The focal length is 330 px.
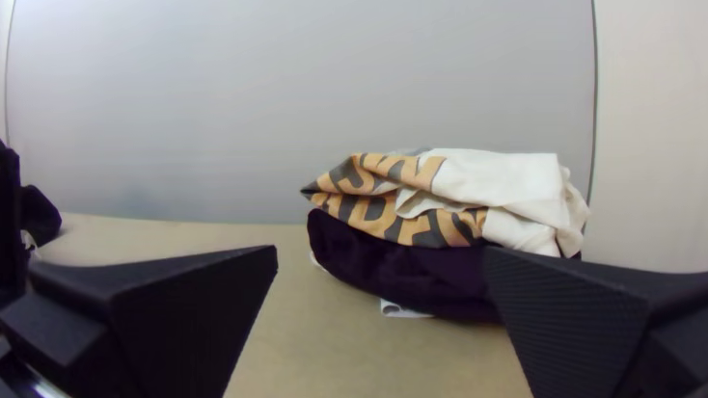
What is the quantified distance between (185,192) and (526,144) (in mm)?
778

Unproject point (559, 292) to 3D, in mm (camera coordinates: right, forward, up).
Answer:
(45, 61, -22)

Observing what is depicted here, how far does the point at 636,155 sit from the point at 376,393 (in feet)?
2.234

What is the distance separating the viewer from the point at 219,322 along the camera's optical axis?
0.238 ft

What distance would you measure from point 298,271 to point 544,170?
31.6 cm

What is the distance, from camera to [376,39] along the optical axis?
1.964 ft

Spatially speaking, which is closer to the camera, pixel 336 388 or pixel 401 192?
pixel 336 388

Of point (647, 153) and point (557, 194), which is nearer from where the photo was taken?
point (557, 194)

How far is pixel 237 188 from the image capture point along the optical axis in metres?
0.695

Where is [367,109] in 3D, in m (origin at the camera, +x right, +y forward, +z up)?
(0.027, 0.641, 0.178)

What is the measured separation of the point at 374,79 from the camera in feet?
2.045

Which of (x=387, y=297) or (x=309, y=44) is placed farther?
(x=309, y=44)

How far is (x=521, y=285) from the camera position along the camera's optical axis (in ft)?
0.257

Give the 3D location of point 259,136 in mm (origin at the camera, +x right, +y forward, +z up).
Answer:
(-197, 663, 127)

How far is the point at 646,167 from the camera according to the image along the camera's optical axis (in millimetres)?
476

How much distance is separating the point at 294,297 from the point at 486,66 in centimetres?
56.8

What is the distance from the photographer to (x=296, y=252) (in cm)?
47.6

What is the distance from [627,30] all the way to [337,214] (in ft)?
2.314

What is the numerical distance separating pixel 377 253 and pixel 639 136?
0.605m

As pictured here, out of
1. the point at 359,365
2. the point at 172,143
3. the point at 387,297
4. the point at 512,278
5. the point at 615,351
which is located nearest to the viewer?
the point at 615,351

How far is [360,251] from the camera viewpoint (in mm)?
352

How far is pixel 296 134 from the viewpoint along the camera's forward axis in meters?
0.660

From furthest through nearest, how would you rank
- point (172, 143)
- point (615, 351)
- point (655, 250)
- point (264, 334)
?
point (172, 143), point (655, 250), point (264, 334), point (615, 351)
